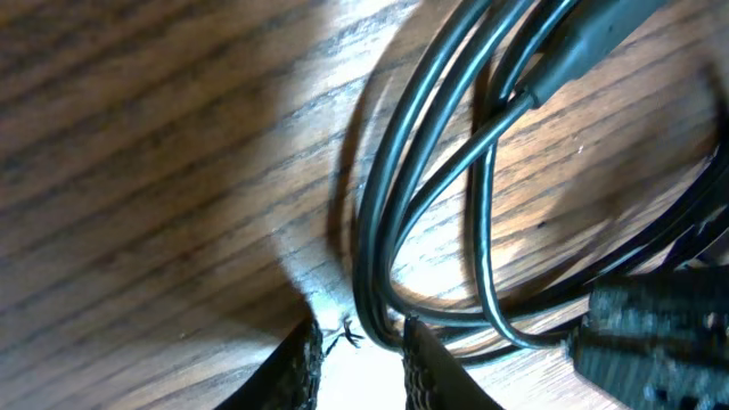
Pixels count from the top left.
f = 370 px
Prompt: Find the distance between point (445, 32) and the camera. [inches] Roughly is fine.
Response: Maybe 3 in.

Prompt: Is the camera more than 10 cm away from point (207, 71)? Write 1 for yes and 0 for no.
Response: 0

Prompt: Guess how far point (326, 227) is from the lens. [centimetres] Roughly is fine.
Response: I'd estimate 8 cm.

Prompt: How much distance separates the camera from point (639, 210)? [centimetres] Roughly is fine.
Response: The depth is 12 cm.

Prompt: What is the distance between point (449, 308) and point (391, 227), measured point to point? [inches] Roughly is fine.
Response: ~2 in

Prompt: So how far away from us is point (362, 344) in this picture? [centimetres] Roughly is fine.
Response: Maybe 11 cm.

